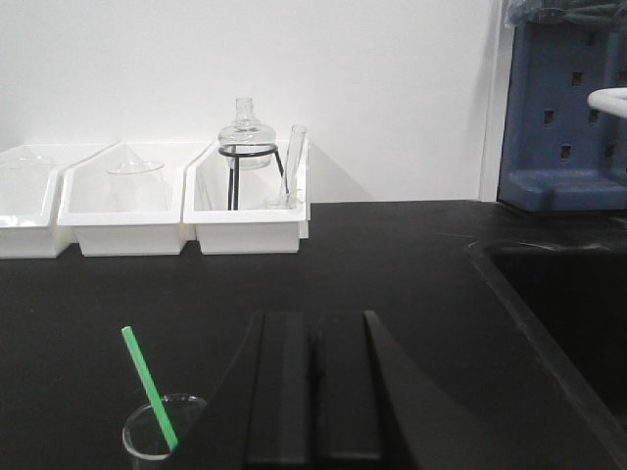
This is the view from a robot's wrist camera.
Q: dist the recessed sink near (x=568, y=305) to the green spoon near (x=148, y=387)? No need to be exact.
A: Estimated: 0.57 m.
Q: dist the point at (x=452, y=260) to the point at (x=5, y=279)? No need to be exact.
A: Estimated: 0.54 m.
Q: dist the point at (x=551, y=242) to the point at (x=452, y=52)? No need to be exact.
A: Estimated: 0.32 m.
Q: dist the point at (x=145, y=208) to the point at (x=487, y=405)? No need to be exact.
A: Estimated: 0.48 m.
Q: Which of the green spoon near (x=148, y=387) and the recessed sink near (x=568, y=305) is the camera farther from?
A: The recessed sink is further away.
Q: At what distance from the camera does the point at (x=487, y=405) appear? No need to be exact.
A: The depth is 0.37 m.
